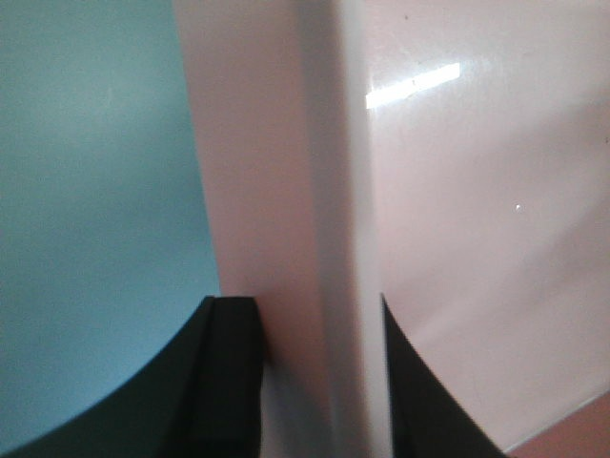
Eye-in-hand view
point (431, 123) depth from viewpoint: 20 centimetres
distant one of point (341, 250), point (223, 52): Point (223, 52)
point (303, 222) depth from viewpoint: 8 centimetres
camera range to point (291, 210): 8 centimetres
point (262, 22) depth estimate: 8 centimetres
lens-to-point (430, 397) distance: 7 centimetres
